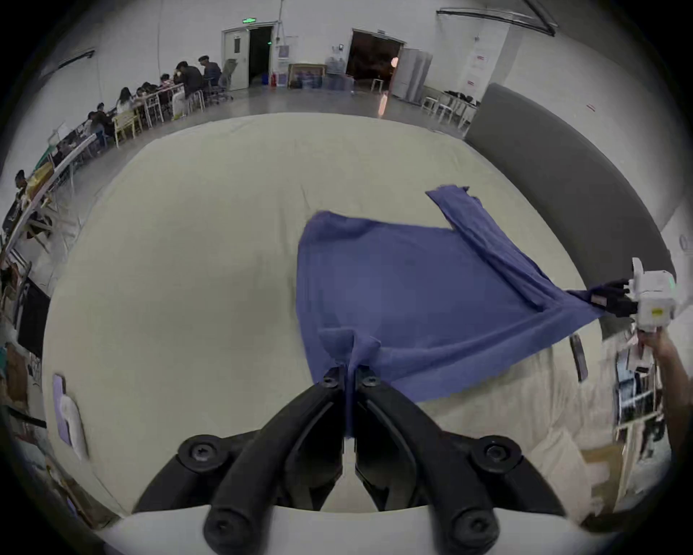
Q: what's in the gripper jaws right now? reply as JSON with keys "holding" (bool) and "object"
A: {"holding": true, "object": "blue-purple cloth"}
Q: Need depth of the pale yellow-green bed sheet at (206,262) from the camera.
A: 301 millimetres
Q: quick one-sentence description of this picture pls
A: A black two-fingered gripper and a second hand-held gripper on the right are handling a blue-purple fabric on a large pale-covered surface, with people seated at tables in the background.
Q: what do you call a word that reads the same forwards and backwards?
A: It's called a palindrome.
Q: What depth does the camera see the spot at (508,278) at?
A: 375 millimetres
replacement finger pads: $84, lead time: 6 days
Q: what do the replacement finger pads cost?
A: The replacement finger pads cost $84.
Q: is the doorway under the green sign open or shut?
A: Open
